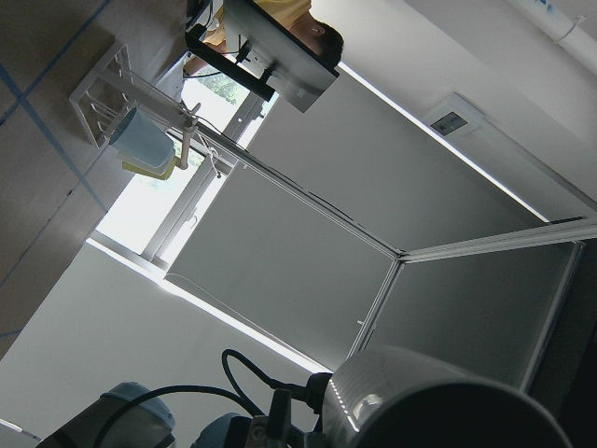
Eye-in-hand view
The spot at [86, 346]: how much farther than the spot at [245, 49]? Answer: The spot at [86, 346] is farther by 107 centimeters.
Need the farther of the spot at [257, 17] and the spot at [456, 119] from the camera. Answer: It's the spot at [456, 119].
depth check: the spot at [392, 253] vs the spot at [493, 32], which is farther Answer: It would be the spot at [493, 32].
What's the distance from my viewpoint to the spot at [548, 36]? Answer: About 229 centimeters.
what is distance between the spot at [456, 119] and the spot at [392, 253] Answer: About 141 centimeters apart.
